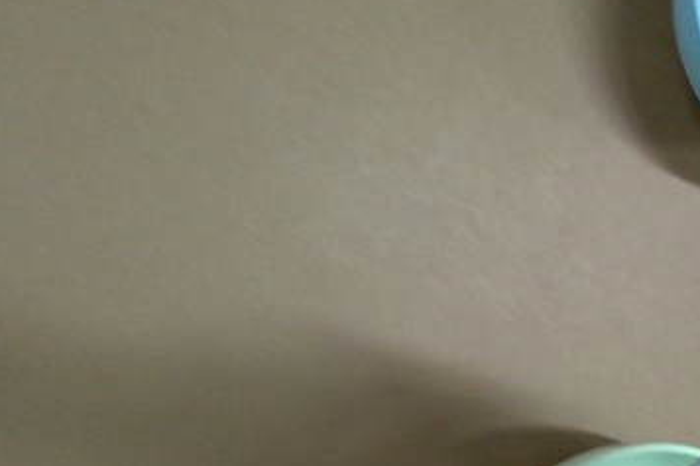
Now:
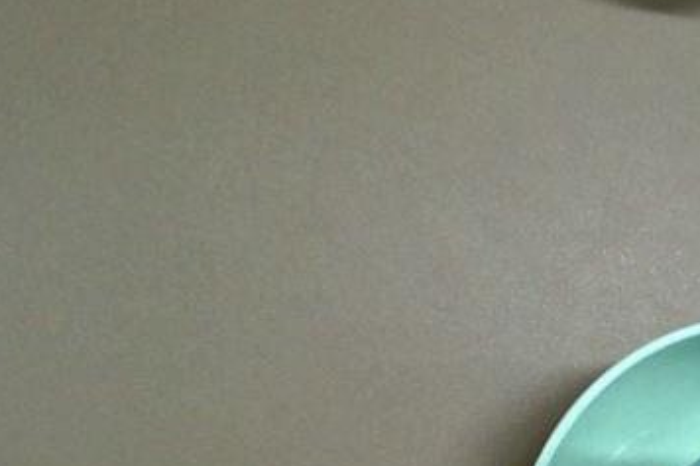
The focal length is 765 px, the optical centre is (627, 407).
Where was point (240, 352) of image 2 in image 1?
[298, 345]
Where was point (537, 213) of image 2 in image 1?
[552, 304]
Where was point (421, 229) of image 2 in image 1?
[464, 290]
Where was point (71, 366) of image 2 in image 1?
[162, 318]
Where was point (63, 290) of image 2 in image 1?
[175, 257]
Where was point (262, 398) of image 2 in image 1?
[303, 384]
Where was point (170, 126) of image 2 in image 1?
[299, 154]
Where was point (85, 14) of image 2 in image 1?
[263, 47]
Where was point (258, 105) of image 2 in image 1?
[373, 158]
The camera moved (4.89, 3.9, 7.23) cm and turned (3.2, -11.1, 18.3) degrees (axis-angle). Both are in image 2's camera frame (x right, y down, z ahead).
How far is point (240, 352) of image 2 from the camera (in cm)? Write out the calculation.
Match in image 1: (298, 345)
Lens distortion: small
Without the rotation = (298, 345) rotated by (-3.2, 11.1, -18.3) degrees = (464, 467)
Disparity in x = 464 − 240 = 224 px
Pixels from centre = 464 − 627 = -163 px
Depth = (focal length × move right − pixels from centre × move ahead) / disparity = (765 × 4.89 − (-163) × 7.23) / 224 = (3740.85 − (-1178.49)) / 224 = 4919.34 / 224 = 22.0 cm
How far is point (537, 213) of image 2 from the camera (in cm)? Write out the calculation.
Match in image 1: (552, 304)
Lens distortion: small
Without the rotation = (552, 304) rotated by (-3.2, 11.1, -18.3) degrees = (677, 352)
Disparity in x = 677 − 537 = 140 px
Pixels from centre = 677 − 627 = 50 px
Depth = (focal length × move right − pixels from centre × move ahead) / disparity = (765 × 4.89 − 50 × 7.23) / 140 = (3740.85 − 361.5) / 140 = 3379.35 / 140 = 24.1 cm
